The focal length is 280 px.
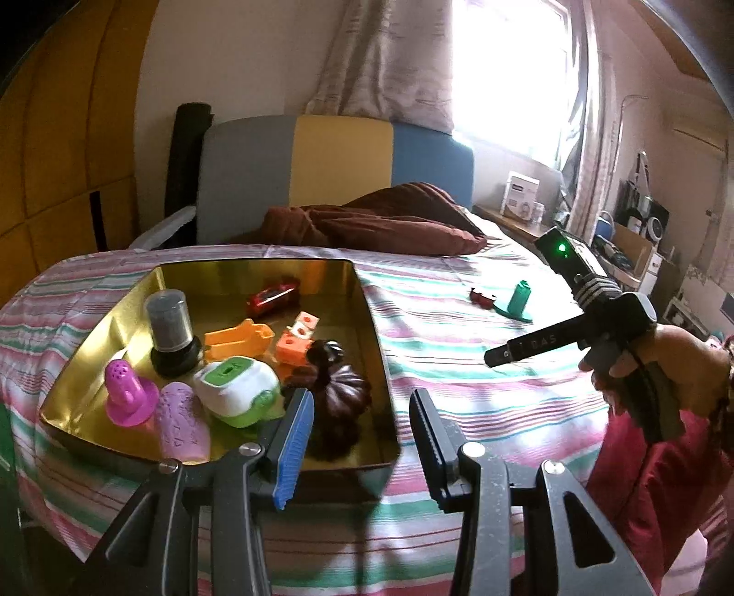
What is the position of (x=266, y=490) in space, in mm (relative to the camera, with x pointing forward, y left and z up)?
(64, 26, -47)

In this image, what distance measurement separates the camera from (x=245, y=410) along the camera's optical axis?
0.544ft

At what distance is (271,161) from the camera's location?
0.90 metres

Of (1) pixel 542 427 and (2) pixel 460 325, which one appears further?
(2) pixel 460 325

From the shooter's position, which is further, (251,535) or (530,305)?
(530,305)

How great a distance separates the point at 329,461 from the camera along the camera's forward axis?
18.5 cm

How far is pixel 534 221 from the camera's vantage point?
1.30m

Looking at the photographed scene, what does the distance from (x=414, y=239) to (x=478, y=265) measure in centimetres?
16.0

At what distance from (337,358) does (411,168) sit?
3.401 ft

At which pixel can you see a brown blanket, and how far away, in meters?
[390,225], 0.546 meters

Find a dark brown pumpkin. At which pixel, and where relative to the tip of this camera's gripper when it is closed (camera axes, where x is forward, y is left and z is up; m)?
(341, 390), offset (0.059, 0.013, -0.014)

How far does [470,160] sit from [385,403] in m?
1.21

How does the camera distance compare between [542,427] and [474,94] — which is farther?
[474,94]

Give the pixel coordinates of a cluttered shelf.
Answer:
(642, 239)

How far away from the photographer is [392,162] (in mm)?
963

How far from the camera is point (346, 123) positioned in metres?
0.89

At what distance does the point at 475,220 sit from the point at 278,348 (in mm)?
893

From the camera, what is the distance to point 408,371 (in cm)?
26.4

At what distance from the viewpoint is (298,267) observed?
0.35m

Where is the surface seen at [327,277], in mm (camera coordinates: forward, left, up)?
(364, 43, 55)

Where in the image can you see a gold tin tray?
[367,322]
